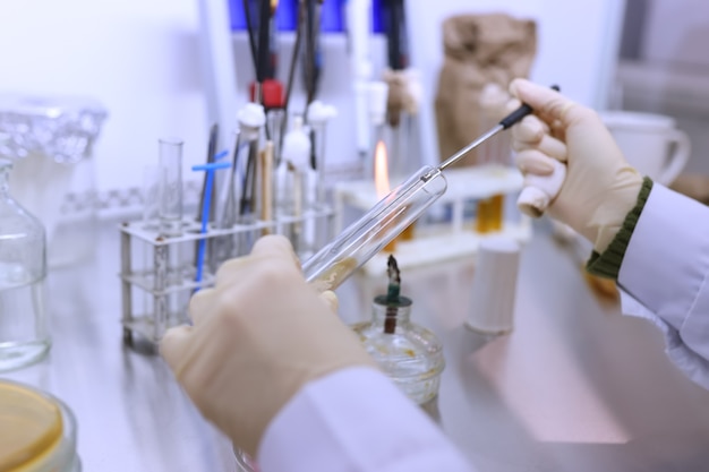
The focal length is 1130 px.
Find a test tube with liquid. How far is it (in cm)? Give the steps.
Location: (492, 155)
Opposite edges: (489, 231), (494, 83)
Size in the image = sqrt((494 - 489)**2 + (231 - 83)**2) = 148 px
Actual size ~ 14.4 cm
Depth = focal length * actual size / size in the image = 1130 * 14.4 / 148 = 109.9 cm
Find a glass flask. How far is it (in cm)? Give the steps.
Location: (404, 350)
Opposite edges: (374, 299), (436, 418)
Size in the image = sqrt((436 - 374)**2 + (418 - 299)**2) = 134 px
Actual size ~ 9.0 cm
Depth = focal length * actual size / size in the image = 1130 * 9.0 / 134 = 75.9 cm
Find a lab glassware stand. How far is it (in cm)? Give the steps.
Location: (178, 266)
Opposite edges: (121, 295), (332, 207)
Size in the image = sqrt((332 - 121)**2 + (295 - 207)**2) = 229 px
Actual size ~ 16.3 cm
Depth = focal length * actual size / size in the image = 1130 * 16.3 / 229 = 80.4 cm
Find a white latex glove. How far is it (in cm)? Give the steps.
Location: (258, 342)
Opposite edges: (204, 414), (304, 279)
Size in the image = sqrt((304 - 204)**2 + (414 - 279)**2) = 168 px
Actual size ~ 8.8 cm
Depth = focal length * actual size / size in the image = 1130 * 8.8 / 168 = 59.2 cm
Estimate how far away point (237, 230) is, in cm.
81.3
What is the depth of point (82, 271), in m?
0.944
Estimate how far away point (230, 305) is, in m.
0.591
